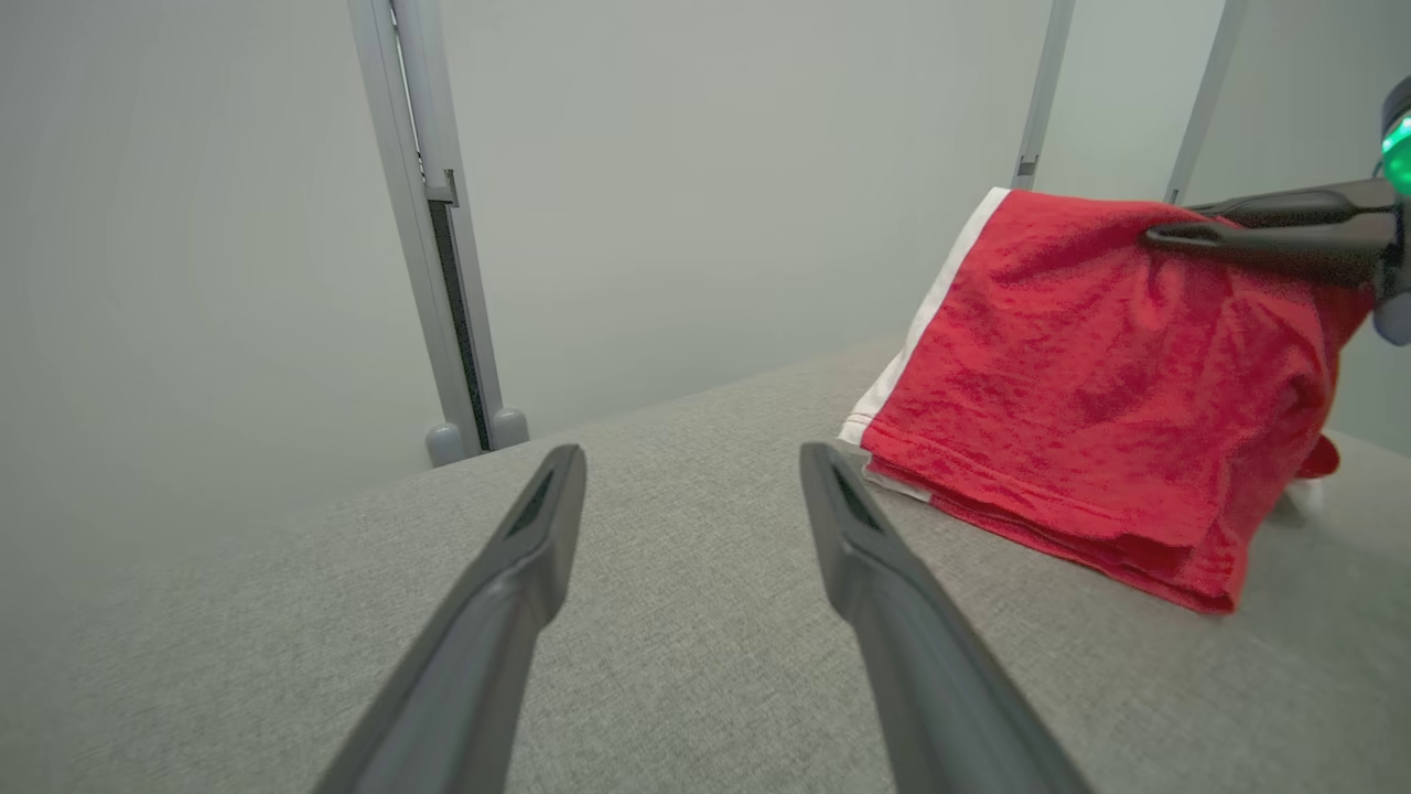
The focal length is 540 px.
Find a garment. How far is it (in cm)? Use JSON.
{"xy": [1095, 406], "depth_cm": 25.0}
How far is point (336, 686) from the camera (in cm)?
18.6
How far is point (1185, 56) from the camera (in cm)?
86.5
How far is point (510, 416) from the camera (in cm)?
65.9
